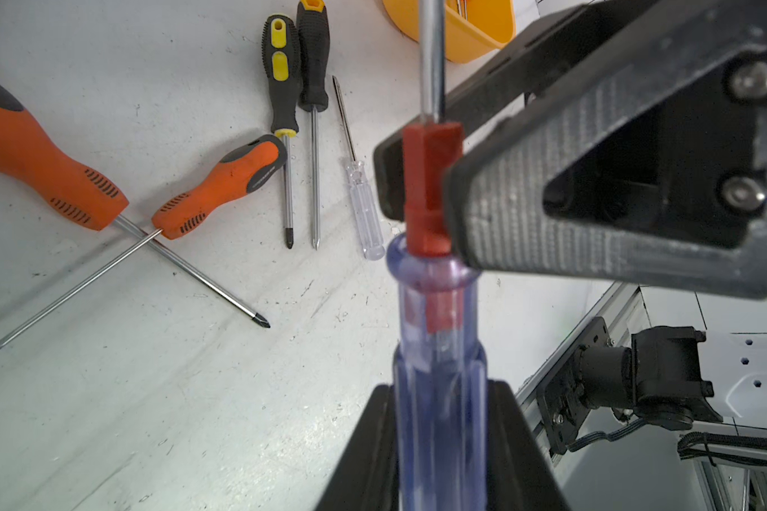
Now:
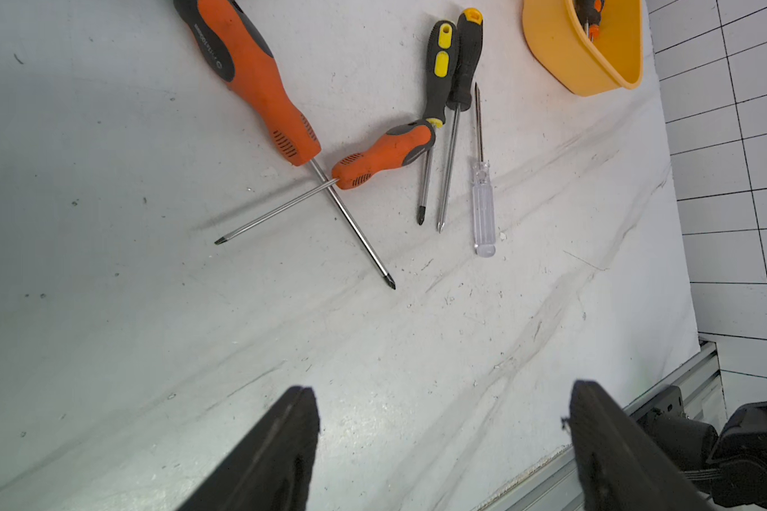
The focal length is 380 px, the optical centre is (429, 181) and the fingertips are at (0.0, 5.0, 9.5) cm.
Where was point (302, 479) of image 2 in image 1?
out of view
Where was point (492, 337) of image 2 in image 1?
[400, 337]
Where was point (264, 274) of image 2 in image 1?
[82, 366]
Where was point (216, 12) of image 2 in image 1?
out of view
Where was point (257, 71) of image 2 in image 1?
out of view
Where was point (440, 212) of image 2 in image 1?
[313, 228]
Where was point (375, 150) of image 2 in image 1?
[206, 185]
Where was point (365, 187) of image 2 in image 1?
[205, 228]
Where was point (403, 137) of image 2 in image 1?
[240, 162]
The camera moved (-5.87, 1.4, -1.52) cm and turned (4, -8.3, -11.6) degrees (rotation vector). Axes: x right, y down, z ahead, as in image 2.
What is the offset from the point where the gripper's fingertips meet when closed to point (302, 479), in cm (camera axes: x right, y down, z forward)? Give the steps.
Match in image 1: out of view, so can't triangulate
Estimated depth ≈ 8.0 cm
Right of the camera ≈ -2.7 cm
Down from the camera ≈ 5.9 cm
From the fingertips = (right, down, depth) - fingertips = (-2.7, 5.9, 8.0) - (0.0, 5.0, 9.5) = (-2.7, 0.9, -1.5) cm
Between the fingers? maybe
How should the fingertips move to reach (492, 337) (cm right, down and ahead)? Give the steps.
Match in image 1: (400, 337)
Lens distortion: small
Without the rotation = (400, 337) rotated by (-4, 8.3, 11.6) degrees = (420, 364)
Disparity in x = 420 - 492 = -72 px
Pixels from centre = 420 - 429 = -9 px
Depth = (focal length * move right - pixels from centre * move ahead) / disparity = (380 * (-5.87) - (-9) * (-1.52)) / (-72) = (-2230.6 - 13.68) / (-72) = -2244.28 / (-72) = 31.2 cm
Right of the camera ≈ 5.1 cm
Down from the camera ≈ 11.9 cm
From the fingertips = (right, down, depth) - fingertips = (5.1, 11.9, 31.2) - (0.0, 5.0, 9.5) = (5.1, 6.9, 21.7) cm
Between the fingers? no
